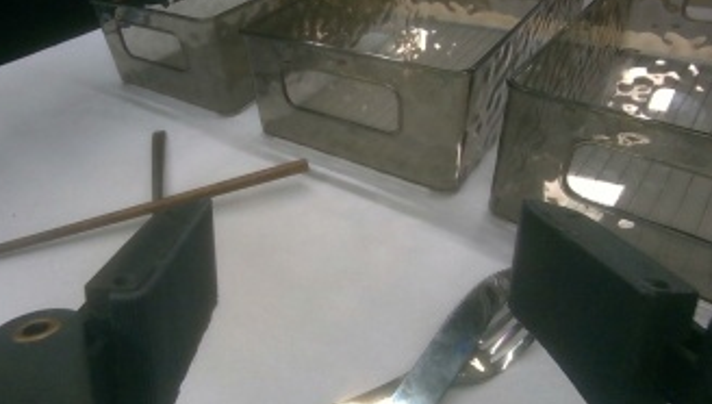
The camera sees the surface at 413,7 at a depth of 48 centimeters.
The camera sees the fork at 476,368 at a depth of 19 centimeters.
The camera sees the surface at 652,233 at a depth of 21 centimeters.
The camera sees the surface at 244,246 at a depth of 25 centimeters.
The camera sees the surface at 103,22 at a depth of 38 centimeters.
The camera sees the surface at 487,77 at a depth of 25 centimeters.
